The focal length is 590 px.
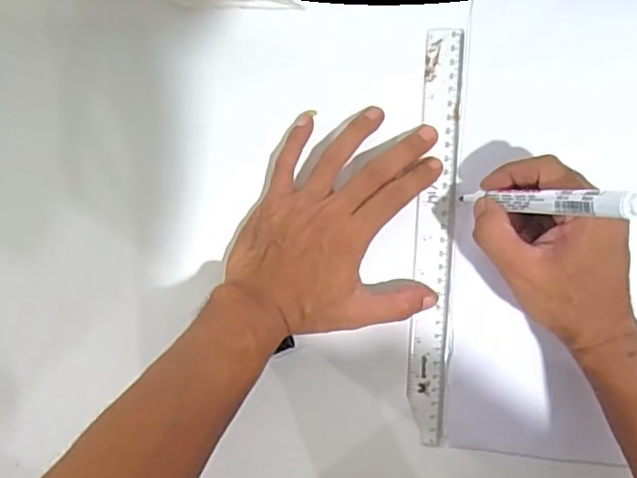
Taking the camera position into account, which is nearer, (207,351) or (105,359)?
(207,351)

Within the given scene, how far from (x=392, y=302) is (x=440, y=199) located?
0.276 ft

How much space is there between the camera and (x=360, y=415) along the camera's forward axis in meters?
0.45

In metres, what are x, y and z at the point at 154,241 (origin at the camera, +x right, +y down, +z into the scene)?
(-0.129, 0.002, 0.468)

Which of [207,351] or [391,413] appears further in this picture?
[391,413]

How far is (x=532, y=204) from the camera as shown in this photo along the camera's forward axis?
364 millimetres

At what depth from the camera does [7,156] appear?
0.48m

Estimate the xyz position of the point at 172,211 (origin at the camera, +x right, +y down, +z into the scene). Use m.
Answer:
(-0.115, -0.022, 0.467)

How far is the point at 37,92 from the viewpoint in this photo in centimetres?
47.7

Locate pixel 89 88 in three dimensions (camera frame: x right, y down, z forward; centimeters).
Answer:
(-18.2, -11.9, 47.2)

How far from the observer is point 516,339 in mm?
430

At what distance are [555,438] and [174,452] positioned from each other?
271mm

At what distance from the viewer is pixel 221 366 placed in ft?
1.16

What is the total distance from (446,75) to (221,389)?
27.1cm

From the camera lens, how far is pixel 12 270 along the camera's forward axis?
1.573ft

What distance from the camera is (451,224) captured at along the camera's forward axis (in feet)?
1.43

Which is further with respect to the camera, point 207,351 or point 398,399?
point 398,399

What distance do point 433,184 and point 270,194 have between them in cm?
11.9

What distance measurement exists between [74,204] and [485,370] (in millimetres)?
342

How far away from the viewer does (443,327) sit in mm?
437

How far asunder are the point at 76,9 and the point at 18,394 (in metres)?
0.31
